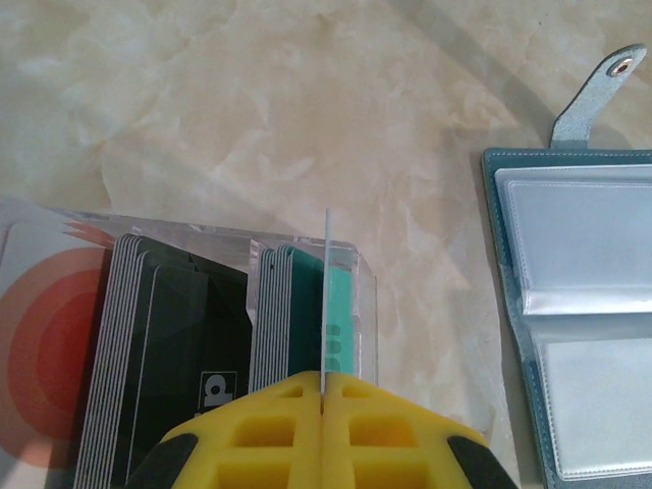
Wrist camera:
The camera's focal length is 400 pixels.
Quick one: depth of point <598, 71>?
7.0 in
which one closer to camera, point <305, 256> or point <409, 204>?
point <305, 256>
Estimate depth: point <216, 283>.
4.8 in
Checking: how far is point <487, 17> from my camera right now?
8.9 in
Identify the one closer to the camera: point <535, 437> or point <61, 471>.
point <61, 471>
